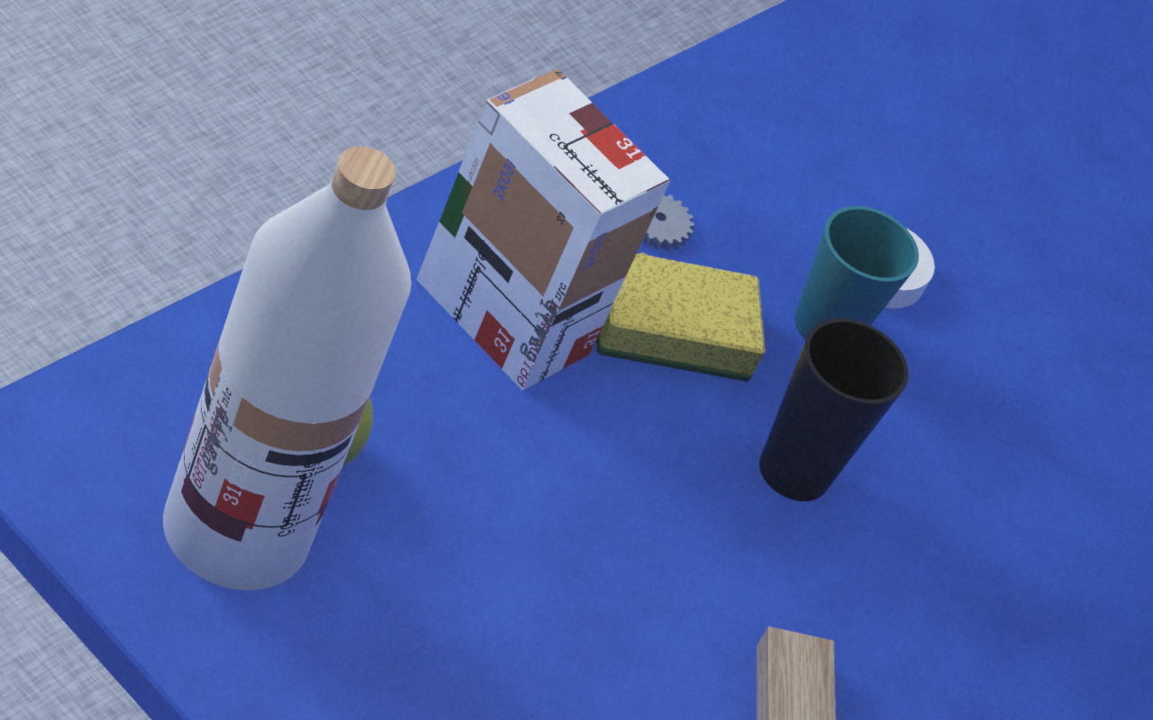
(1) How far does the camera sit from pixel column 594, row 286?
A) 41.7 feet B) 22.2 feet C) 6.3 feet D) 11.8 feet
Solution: C
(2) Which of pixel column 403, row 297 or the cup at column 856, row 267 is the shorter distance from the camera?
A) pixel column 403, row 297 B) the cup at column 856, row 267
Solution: A
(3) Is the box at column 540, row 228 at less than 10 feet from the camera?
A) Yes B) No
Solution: A
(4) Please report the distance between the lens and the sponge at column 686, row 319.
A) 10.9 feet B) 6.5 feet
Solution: B
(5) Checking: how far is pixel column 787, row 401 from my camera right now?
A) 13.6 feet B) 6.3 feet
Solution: B
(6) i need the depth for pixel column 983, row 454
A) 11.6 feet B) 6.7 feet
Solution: B
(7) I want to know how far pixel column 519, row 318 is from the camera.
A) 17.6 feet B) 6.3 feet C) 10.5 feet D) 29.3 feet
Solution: B
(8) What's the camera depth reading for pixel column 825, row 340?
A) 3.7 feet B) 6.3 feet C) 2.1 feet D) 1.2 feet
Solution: B
